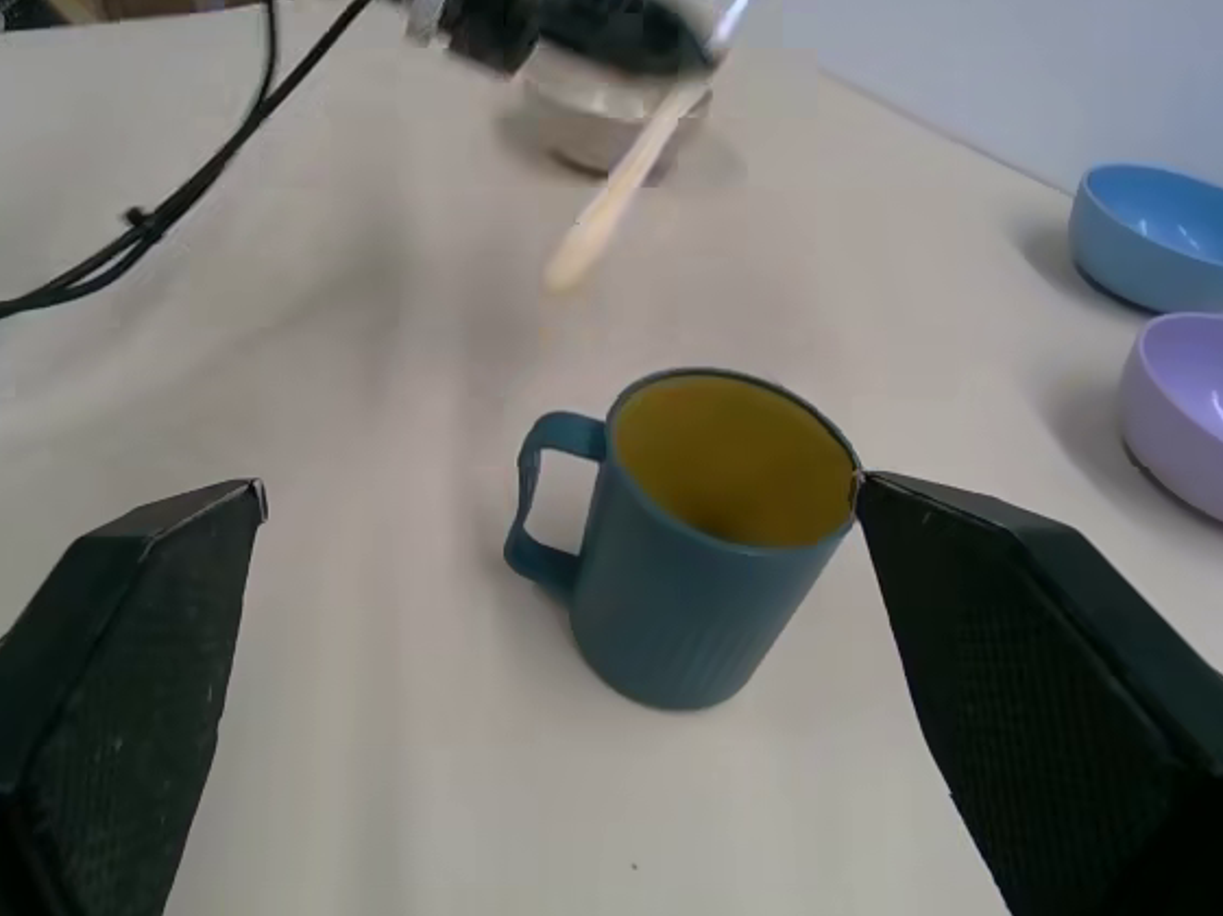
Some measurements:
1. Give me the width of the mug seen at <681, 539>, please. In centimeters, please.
approximately 9.5 cm
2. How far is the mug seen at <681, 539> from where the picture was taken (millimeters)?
approximately 233 mm
